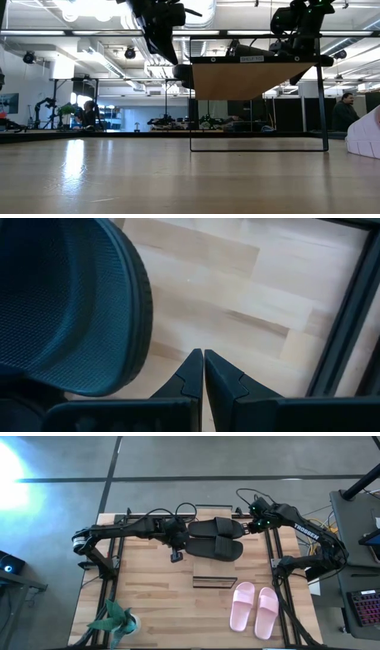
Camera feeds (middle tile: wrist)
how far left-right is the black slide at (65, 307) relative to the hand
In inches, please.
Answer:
3.1 inches left.
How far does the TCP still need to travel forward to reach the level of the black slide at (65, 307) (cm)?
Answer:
Roughly 0.8 centimetres.
